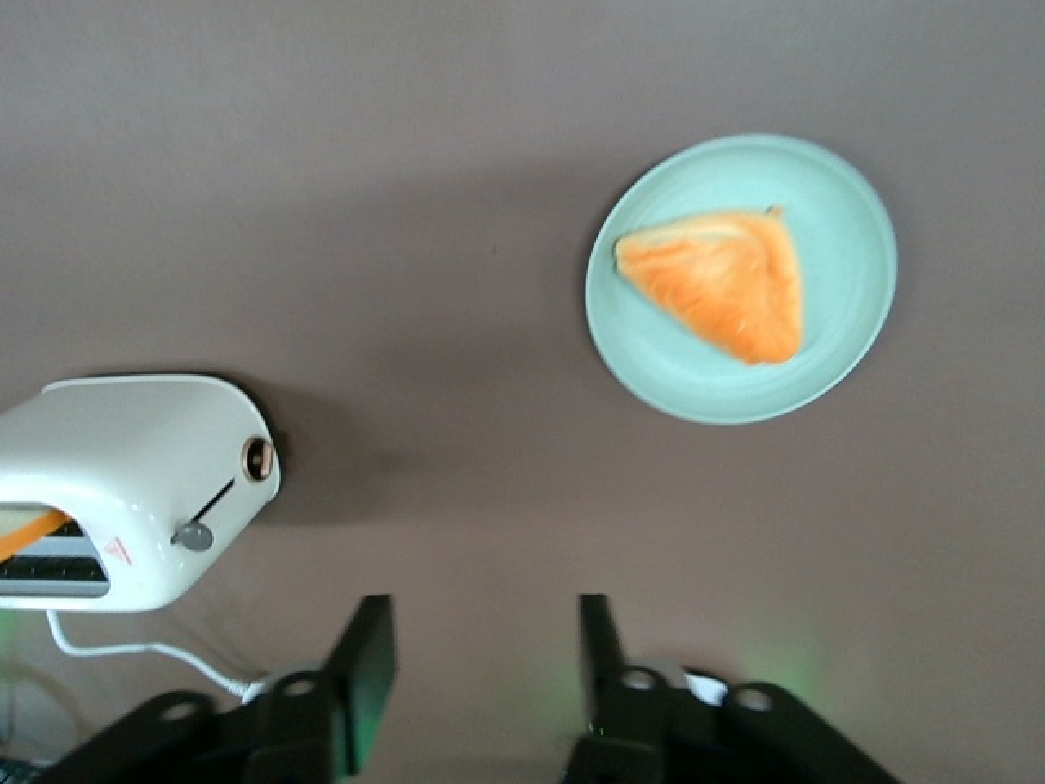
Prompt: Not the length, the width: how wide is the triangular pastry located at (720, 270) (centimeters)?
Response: 10.0 centimeters

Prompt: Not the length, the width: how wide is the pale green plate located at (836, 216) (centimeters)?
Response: 20.4 centimeters

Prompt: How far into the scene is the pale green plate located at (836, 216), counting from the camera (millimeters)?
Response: 407 millimeters

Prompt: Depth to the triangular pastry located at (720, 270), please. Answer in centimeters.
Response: 40.4 centimeters

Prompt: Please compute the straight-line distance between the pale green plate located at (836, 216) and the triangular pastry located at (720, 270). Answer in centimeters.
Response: 8.5 centimeters

